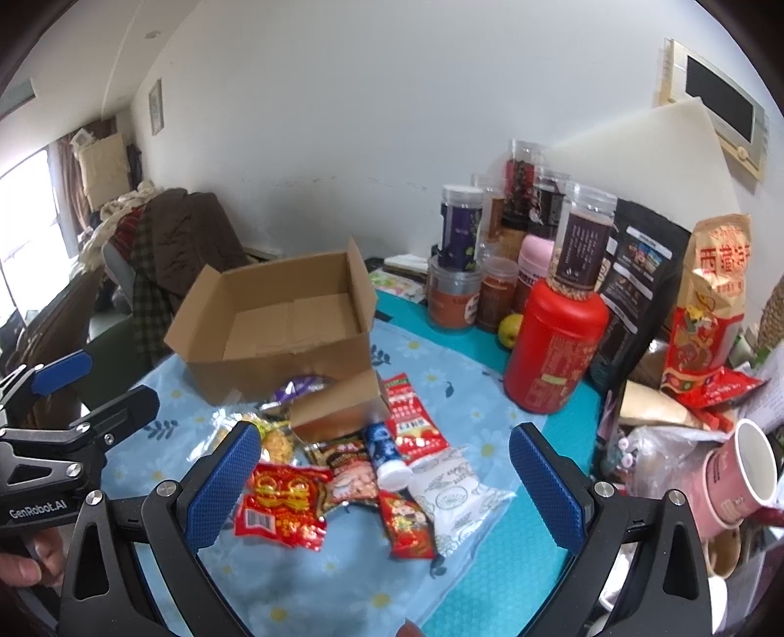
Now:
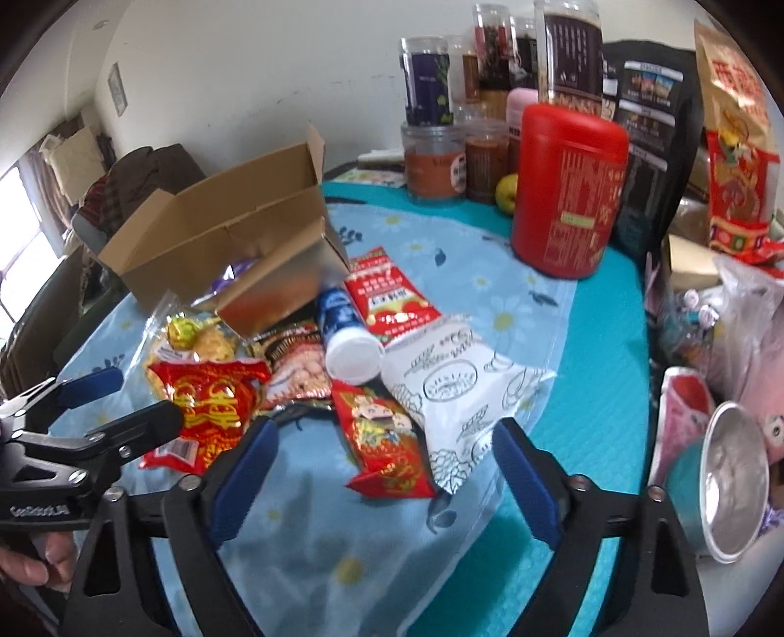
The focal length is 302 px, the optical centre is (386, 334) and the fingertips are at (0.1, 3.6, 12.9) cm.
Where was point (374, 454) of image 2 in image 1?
[406, 535]
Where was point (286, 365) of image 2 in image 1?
[346, 474]
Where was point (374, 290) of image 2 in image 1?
[401, 417]
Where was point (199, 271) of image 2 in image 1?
[262, 378]
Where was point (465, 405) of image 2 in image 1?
[458, 512]
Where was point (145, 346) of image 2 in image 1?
[213, 431]
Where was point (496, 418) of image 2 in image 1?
[474, 519]
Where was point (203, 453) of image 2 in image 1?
[280, 525]
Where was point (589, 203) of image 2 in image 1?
[564, 369]
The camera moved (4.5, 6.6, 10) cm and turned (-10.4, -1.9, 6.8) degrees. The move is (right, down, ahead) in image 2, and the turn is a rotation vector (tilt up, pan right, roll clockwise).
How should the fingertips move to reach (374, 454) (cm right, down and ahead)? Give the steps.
Match in image 1: (406, 535)
Lens distortion: too large to triangulate
Depth ≈ 13.1 cm
Right of the camera ≈ -0.6 cm
Down from the camera ≈ 5.5 cm
From the fingertips = (right, down, depth) − fingertips = (-0.6, 5.5, 13.1) − (0.1, 3.6, 12.9) = (-0.7, 1.9, 0.2) cm
Between the fingers? no
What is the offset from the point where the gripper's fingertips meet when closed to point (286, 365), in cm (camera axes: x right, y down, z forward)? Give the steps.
Match in image 1: (346, 474)
Lens distortion: small
Without the rotation = (346, 474) rotated by (10.4, 1.9, -6.8) degrees = (371, 415)
Disparity in x = 371 − 286 = 85 px
Pixels from centre = 371 − 386 = -15 px
Depth = (focal length × move right − pixels from centre × move ahead) / disparity = (302 × 4.5 − (-15) × 10) / 85 = (1359 − (-150)) / 85 = 1509 / 85 = 17.8 cm
Right of the camera ≈ -6.2 cm
Down from the camera ≈ 1.9 cm
From the fingertips = (right, down, depth) − fingertips = (-6.2, 1.9, 17.8) − (0.1, 3.6, 12.9) = (-6.3, -1.7, 4.9) cm
Between the fingers? no
